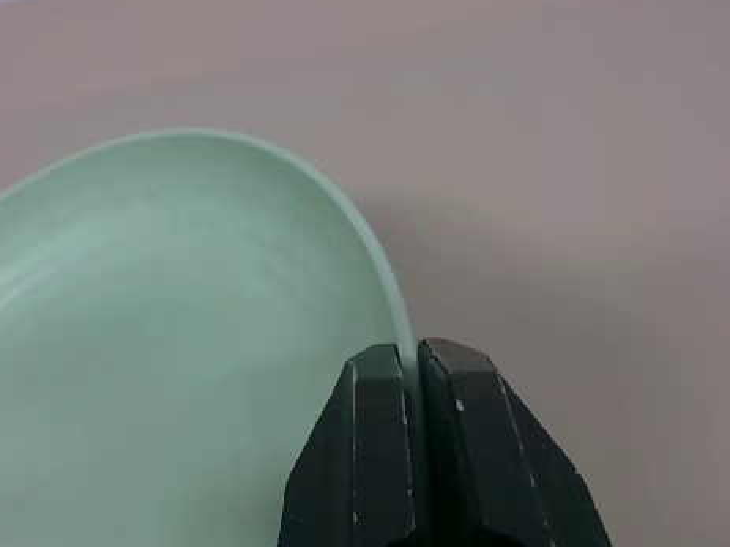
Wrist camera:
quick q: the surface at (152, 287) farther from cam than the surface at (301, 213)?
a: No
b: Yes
b: Yes
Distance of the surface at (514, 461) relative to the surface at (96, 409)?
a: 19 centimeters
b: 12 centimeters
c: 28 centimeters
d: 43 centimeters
b: 12 centimeters
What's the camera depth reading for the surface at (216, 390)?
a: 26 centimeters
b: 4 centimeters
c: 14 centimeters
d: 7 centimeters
c: 14 centimeters
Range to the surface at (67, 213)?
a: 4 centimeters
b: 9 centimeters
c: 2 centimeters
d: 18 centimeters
d: 18 centimeters
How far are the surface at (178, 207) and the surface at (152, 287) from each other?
2 centimeters.
